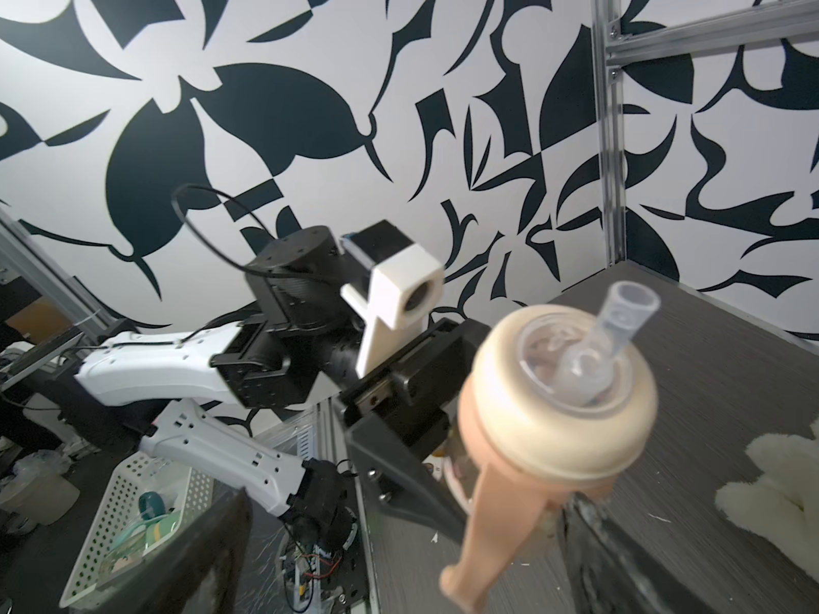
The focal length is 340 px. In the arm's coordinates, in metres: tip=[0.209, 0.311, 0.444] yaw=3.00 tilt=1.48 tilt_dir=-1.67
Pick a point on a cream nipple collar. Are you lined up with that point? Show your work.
Cream nipple collar: pixel (563, 393)
Going straight down, the gripper lands at: (462, 578)
Gap right in the picture ≈ 0.047 m
Gap up in the picture ≈ 0.023 m
Picture right, in the arm's axes = (cos(yaw), sin(yaw)) = (cos(3.00), sin(3.00)) = (-0.990, 0.141)
Picture up, in the arm's axes = (-sin(yaw), cos(yaw)) = (-0.141, -0.990)
Move = gap right · picture right + gap up · picture up = 0.047 · (-0.990, 0.141) + 0.023 · (-0.141, -0.990) = (-0.050, -0.016) m
Goal = tip + move = (0.209, 0.311) + (-0.050, -0.016) = (0.159, 0.295) m
Distance to move = √((-0.050)² + (-0.016)²) = 0.052 m
Lined up (within 0.02 m)? 0.052 ≥ 0.02, so no
